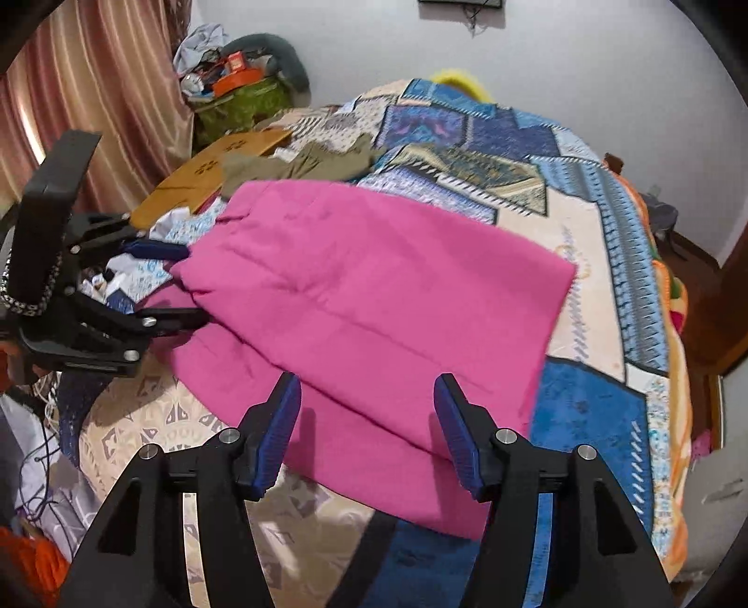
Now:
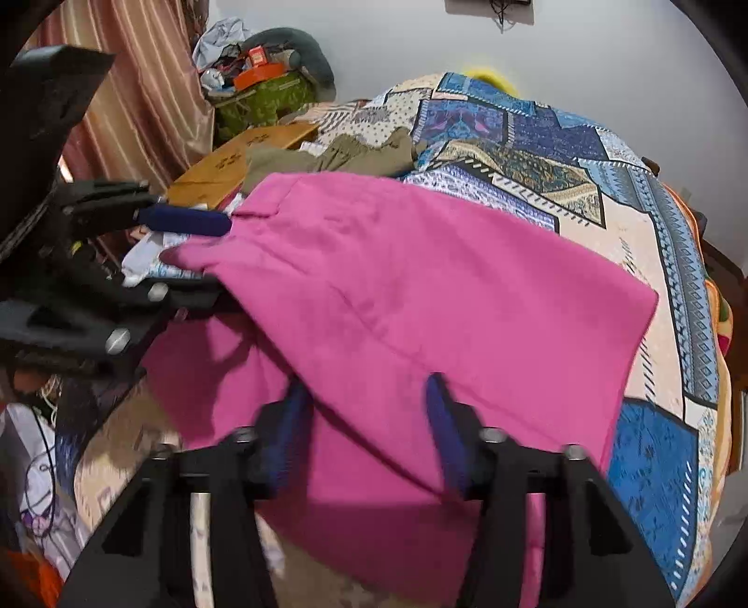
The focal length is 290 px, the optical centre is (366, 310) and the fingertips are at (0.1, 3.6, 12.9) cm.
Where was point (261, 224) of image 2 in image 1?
[236, 225]
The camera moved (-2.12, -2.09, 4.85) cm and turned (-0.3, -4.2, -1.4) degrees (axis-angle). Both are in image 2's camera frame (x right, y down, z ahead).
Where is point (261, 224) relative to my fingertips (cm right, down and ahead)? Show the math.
Match in image 1: (236, 225)
Lens distortion: too large to triangulate
Depth by eye ≈ 19.2 cm
Right of the camera ≈ -7.5 cm
Down from the camera ≈ -6.2 cm
Offset = (right, down, depth) − fingertips = (-7.5, -6.2, 19.2) − (0.1, 3.6, 12.9) = (-7.6, -9.8, 6.3) cm
Between the fingers? no
